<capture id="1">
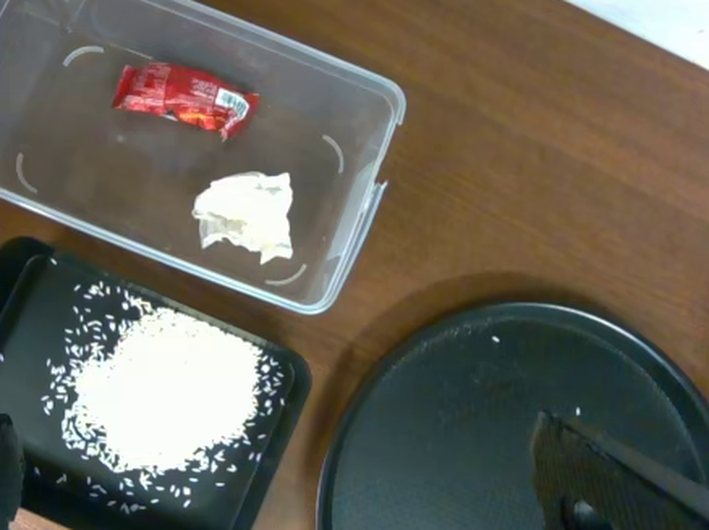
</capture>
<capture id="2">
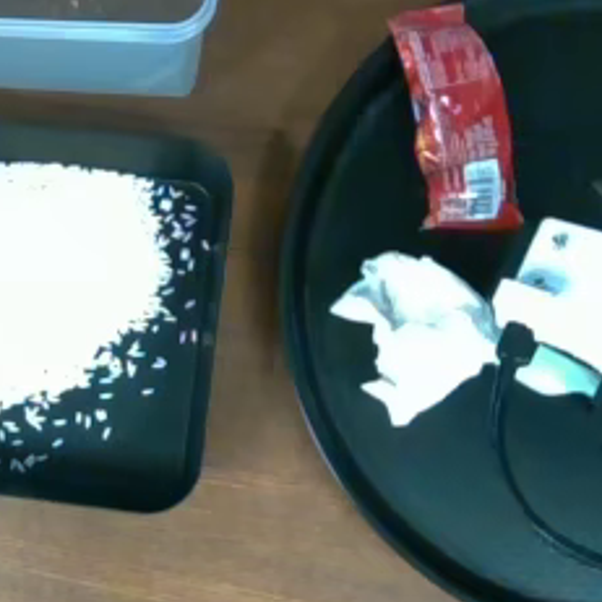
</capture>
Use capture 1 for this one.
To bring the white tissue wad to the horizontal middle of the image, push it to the right.
